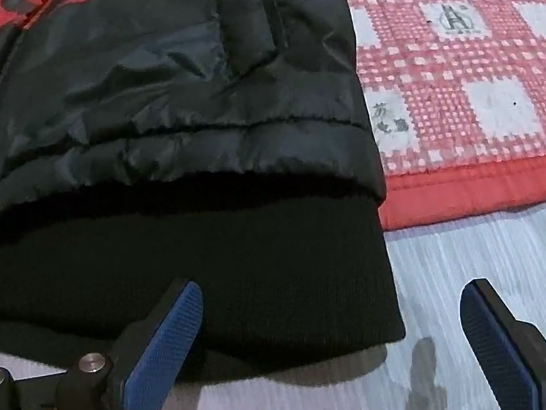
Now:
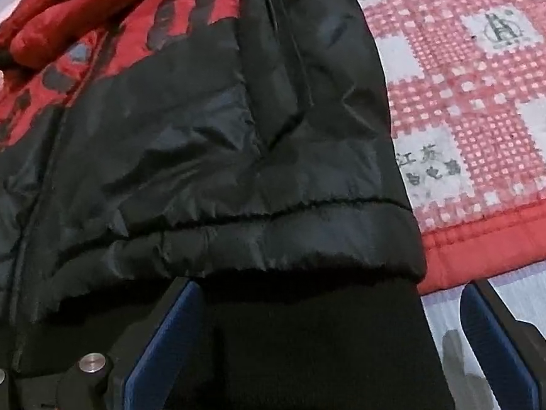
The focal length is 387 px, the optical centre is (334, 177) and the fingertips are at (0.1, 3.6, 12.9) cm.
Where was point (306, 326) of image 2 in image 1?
[271, 236]
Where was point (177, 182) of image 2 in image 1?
[145, 98]
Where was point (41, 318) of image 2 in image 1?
out of view
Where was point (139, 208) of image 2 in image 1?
[105, 117]
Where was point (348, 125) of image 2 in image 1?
[325, 62]
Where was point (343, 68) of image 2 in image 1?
[322, 16]
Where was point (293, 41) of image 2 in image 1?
out of view
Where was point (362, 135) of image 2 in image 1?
[339, 71]
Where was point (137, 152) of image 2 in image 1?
[107, 67]
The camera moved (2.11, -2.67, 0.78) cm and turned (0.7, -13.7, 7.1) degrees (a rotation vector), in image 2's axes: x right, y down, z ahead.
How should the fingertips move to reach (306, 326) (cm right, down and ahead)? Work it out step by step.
Same point in image 1: (271, 236)
Lens distortion: too large to triangulate
Estimated depth ≈ 12.0 cm
Right of the camera ≈ -0.9 cm
Down from the camera ≈ 4.9 cm
Offset = (right, down, depth) - fingertips = (-0.9, 4.9, 12.0) - (0.1, 3.6, 12.9) = (-1.0, 1.3, -0.9) cm
If I closed now, would that point be between the fingertips? yes
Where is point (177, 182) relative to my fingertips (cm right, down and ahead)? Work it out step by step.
Same point in image 1: (145, 98)
Lens distortion: too large to triangulate
Estimated depth ≈ 15.4 cm
Right of the camera ≈ -6.7 cm
Down from the camera ≈ 0.2 cm
Offset = (right, down, depth) - fingertips = (-6.7, 0.2, 15.4) - (0.1, 3.6, 12.9) = (-6.8, -3.4, 2.5) cm
If I closed now, would that point be between the fingertips? no
